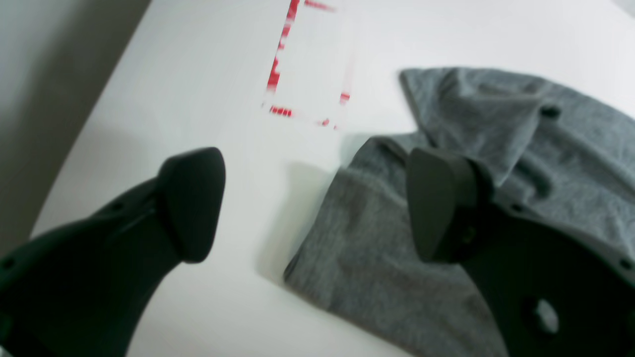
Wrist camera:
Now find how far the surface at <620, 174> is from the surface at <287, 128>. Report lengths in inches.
roughly 14.4 inches
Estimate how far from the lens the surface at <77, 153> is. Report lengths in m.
I'd say 0.226 metres.
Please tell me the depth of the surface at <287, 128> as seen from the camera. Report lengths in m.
The surface at <287, 128> sits about 0.259 metres away.
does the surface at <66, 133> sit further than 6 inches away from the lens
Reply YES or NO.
YES.
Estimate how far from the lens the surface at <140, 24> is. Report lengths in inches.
Roughly 10.8 inches.
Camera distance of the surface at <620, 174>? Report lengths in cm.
Its depth is about 29.1 centimetres.
